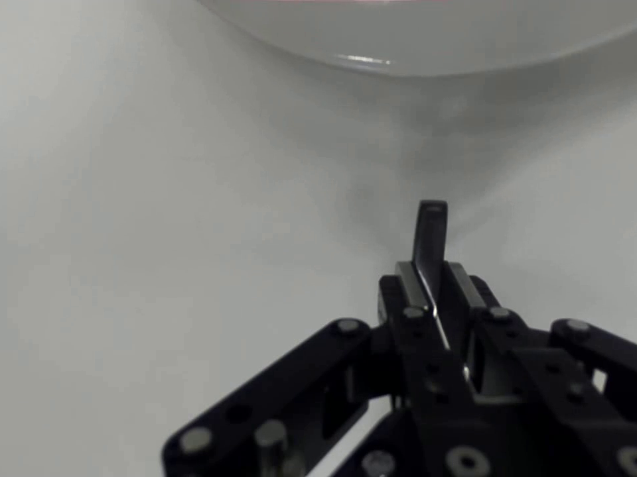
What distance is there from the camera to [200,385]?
24.8 centimetres

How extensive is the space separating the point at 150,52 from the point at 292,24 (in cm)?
7.4

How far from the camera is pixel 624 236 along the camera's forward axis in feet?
0.52

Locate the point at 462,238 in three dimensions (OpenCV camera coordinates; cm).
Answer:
(5.7, 0.0, 17.7)

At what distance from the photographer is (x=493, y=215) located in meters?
0.17

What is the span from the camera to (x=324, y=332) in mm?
120

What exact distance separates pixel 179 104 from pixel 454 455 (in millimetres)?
174

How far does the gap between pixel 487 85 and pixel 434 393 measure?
0.378ft

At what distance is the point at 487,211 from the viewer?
0.17m

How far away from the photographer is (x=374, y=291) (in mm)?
197

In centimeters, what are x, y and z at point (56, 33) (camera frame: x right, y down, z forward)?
(-11.3, -8.9, 20.2)

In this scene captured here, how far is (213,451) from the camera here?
82 millimetres

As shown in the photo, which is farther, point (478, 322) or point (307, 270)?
point (307, 270)

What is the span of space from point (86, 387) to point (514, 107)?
0.28 meters

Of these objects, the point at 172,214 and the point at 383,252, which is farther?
the point at 172,214

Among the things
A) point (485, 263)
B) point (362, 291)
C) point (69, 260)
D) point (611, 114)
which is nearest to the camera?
point (611, 114)

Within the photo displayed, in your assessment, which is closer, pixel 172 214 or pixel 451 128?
pixel 451 128

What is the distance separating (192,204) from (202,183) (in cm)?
1.2

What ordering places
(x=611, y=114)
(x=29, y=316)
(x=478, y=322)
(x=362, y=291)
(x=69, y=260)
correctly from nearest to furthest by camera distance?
1. (x=478, y=322)
2. (x=611, y=114)
3. (x=362, y=291)
4. (x=69, y=260)
5. (x=29, y=316)

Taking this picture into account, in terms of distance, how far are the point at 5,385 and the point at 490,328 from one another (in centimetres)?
31.5

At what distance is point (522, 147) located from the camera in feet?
0.52

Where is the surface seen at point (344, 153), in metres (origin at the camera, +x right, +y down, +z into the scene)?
(0.011, -0.034, 0.180)

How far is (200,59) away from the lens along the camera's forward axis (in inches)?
7.31
